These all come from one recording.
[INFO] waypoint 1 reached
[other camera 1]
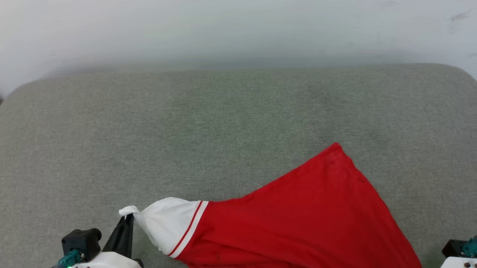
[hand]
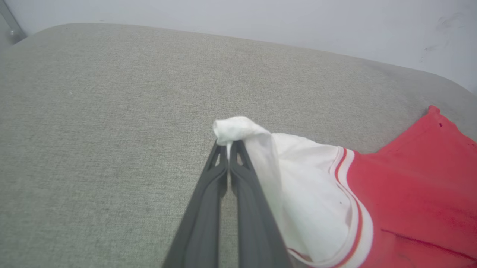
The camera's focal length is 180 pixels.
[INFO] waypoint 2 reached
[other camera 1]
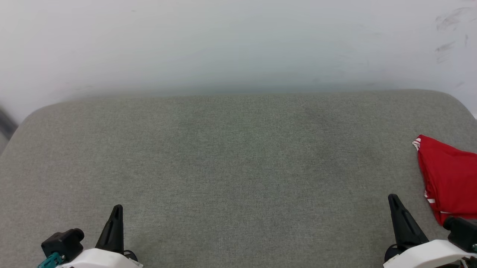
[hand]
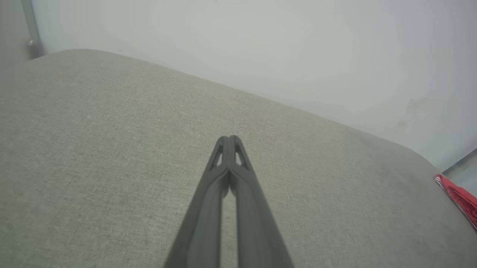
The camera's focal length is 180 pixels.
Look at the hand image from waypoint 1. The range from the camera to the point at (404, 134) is 24.8 centimeters.
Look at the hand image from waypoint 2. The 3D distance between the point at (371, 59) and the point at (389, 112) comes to 25.6 centimeters.
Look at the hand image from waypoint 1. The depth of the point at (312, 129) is 23.2 centimeters.
